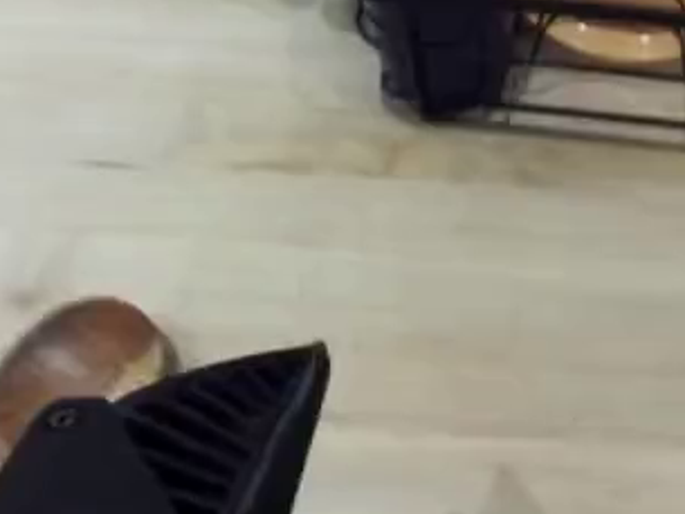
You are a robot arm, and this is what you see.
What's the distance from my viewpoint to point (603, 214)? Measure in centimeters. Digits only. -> 39.4
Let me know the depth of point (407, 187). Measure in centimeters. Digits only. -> 42.3
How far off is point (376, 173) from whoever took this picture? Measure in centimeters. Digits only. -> 43.1
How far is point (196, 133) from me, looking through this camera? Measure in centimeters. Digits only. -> 46.7
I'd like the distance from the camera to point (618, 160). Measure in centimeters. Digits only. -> 41.2
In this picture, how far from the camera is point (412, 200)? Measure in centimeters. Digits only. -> 41.8
